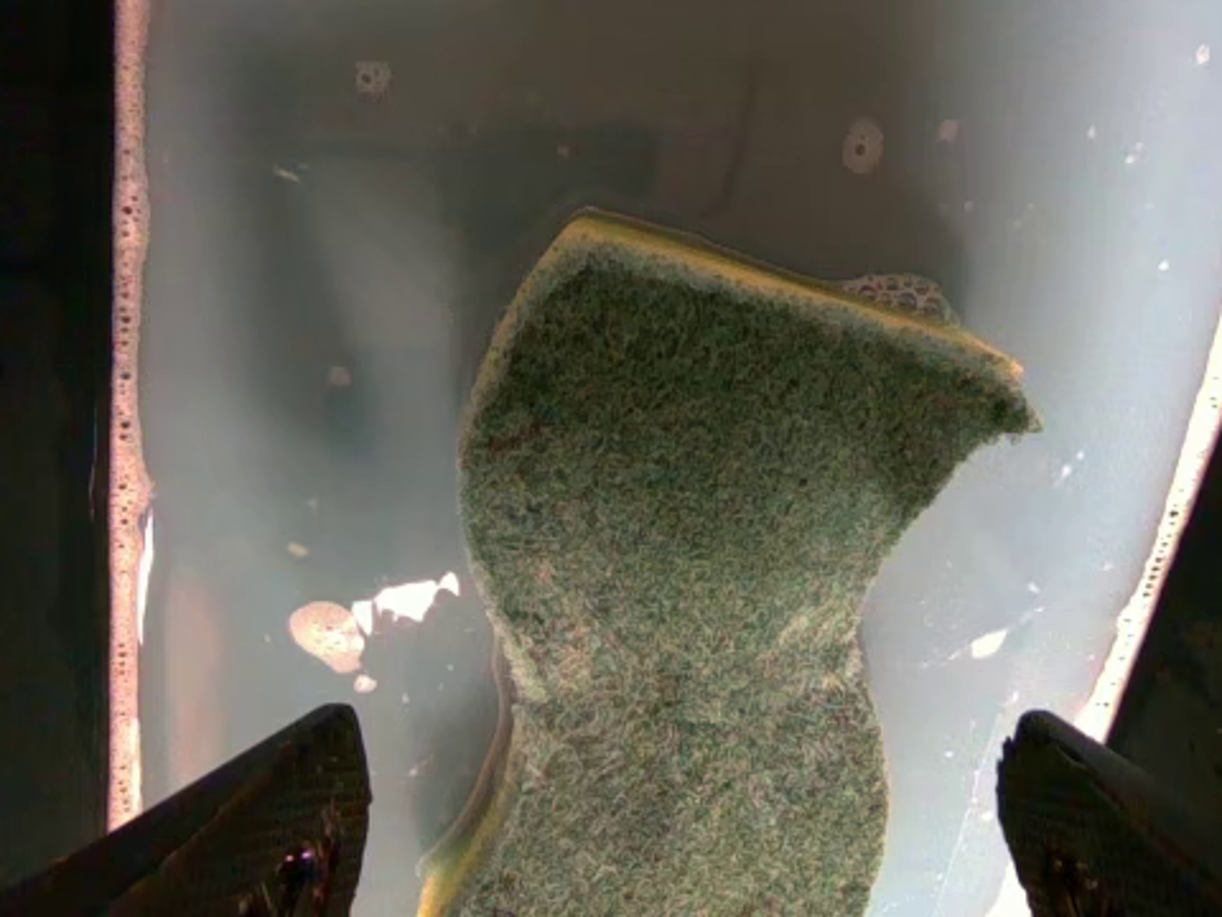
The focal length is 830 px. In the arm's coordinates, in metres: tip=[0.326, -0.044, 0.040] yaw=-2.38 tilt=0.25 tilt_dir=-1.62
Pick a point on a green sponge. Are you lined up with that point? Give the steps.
Green sponge: at (703, 561)
Spot straight below the gripper: (651, 654)
Gap right in the picture ≈ 0.007 m
Gap up in the picture ≈ 0.014 m
Picture right, in the arm's axes = (cos(yaw), sin(yaw)) = (cos(-2.38), sin(-2.38)) = (-0.724, -0.690)
Picture up, in the arm's axes = (-sin(yaw), cos(yaw)) = (0.690, -0.724)
Move = gap right × picture right + gap up × picture up = 0.007 × (-0.724, -0.690) + 0.014 × (0.690, -0.724) = (0.005, -0.015) m
Target = tip + move = (0.326, -0.044) + (0.005, -0.015) = (0.331, -0.059) m
Length of the move = √(0.005² + (-0.015)²) = 0.016 m
Lined up (within 0.02 m)? 0.016 < 0.02, so yes
